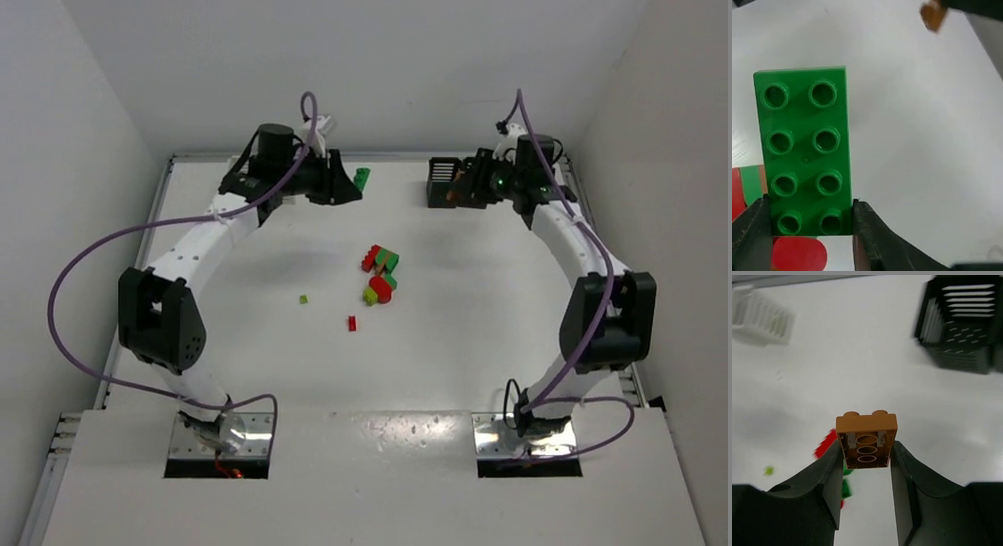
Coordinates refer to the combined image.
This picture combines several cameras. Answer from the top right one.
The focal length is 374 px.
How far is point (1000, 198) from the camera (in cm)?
61.1
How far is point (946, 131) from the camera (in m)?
0.572
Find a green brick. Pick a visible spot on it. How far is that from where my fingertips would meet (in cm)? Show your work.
Where the fingertips would meet: at (812, 208), depth ≈ 14.9 cm
Green brick: at (802, 152), depth ≈ 13.3 cm
Forward = object depth − fingertip depth = 13.3 − 14.9 = -1.6 cm
Right of the fingertips ≈ -0.3 cm
Down from the fingertips ≈ -2.2 cm
Total distance = √(forward² + right² + down²) = √((-1.6)² + (-0.3)² + (-2.2)²) = 2.7 cm
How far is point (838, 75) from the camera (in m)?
0.125
